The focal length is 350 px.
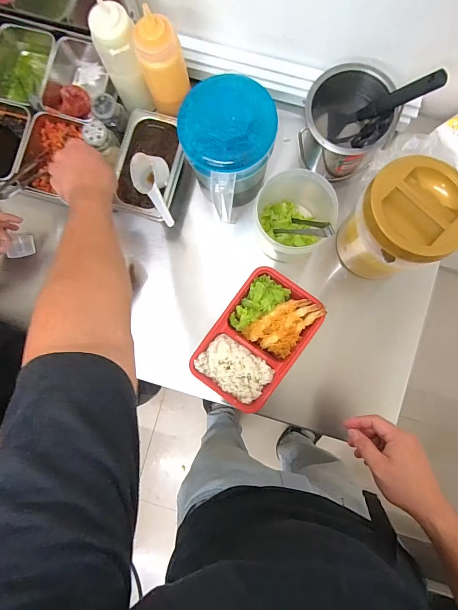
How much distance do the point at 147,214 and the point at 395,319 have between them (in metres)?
0.469

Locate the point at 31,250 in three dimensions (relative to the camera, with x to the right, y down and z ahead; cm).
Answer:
(-33.7, -9.1, 60.7)

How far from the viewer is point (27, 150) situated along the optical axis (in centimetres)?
61.1

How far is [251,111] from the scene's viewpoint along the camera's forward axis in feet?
1.592

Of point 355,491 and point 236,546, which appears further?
point 355,491

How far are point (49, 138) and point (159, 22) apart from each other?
0.276 metres

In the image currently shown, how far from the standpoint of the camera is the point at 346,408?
67.7cm

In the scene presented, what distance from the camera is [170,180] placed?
586 mm

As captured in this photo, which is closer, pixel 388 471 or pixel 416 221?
pixel 388 471

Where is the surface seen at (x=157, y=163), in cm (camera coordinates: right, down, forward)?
(-11.4, -22.5, 57.5)

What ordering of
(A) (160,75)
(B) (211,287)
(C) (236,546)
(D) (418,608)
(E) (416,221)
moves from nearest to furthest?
(D) (418,608)
(C) (236,546)
(E) (416,221)
(A) (160,75)
(B) (211,287)

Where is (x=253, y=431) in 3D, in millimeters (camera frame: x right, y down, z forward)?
(90, 464, 1269)

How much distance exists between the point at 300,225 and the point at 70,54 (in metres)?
0.500

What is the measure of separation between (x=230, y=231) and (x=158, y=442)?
3.303ft

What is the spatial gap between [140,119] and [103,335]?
444 millimetres

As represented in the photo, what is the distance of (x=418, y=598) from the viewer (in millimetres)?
340

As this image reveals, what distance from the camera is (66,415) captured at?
227 millimetres

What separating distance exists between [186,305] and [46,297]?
0.502m

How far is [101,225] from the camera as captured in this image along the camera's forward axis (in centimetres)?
40.8

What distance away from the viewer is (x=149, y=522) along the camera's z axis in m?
1.282

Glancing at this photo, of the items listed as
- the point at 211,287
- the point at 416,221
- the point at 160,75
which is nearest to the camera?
the point at 416,221

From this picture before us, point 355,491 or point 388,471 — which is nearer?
point 388,471

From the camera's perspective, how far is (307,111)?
53.0cm
